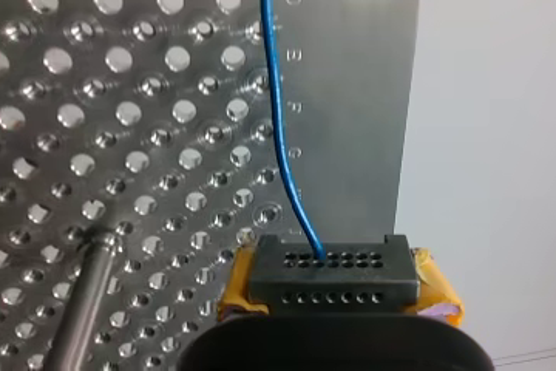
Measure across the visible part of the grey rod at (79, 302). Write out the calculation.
Real span ≈ 1.0 cm
Edge pixels: (69, 299), (97, 308)
Span in the image = √((97 - 69)² + (308 - 299)²) = 29 px
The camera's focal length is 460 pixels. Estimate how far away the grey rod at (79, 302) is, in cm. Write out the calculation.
Distance from the camera = focal length × real span / span in the image = 460 × 1.0 / 29 = 15.9 cm
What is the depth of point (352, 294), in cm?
10.9
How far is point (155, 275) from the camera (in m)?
0.21
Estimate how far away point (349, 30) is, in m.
0.18
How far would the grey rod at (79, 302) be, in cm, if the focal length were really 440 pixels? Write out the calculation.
Distance from the camera = focal length × real span / span in the image = 440 × 1.0 / 29 = 15.2 cm
